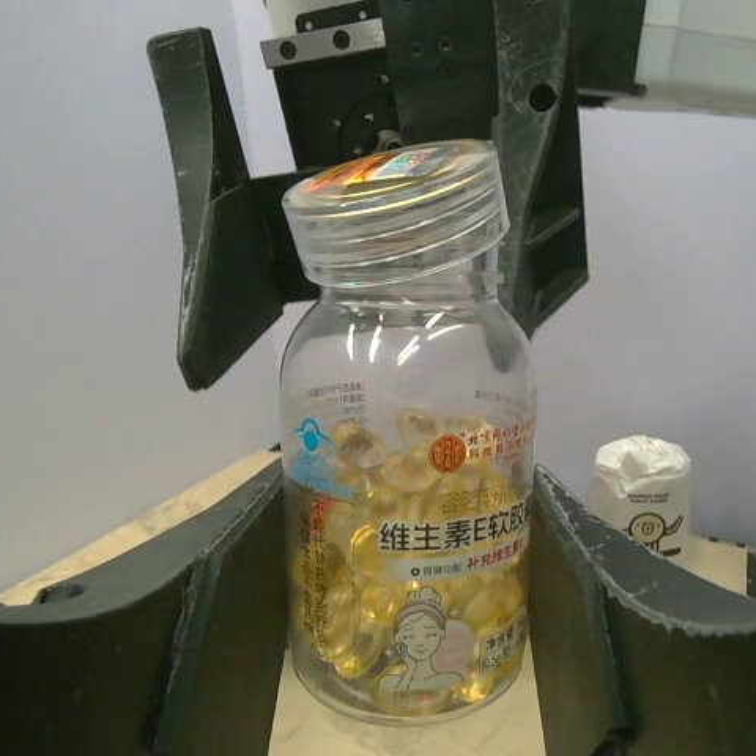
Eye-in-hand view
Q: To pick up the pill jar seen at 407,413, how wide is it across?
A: 46 millimetres
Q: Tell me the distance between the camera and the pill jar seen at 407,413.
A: 102 millimetres
